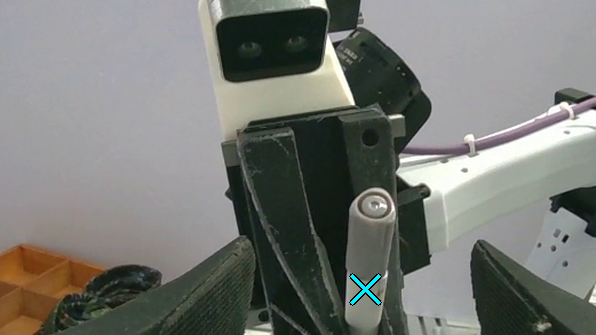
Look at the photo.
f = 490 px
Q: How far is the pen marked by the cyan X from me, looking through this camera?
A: 16.2 centimeters
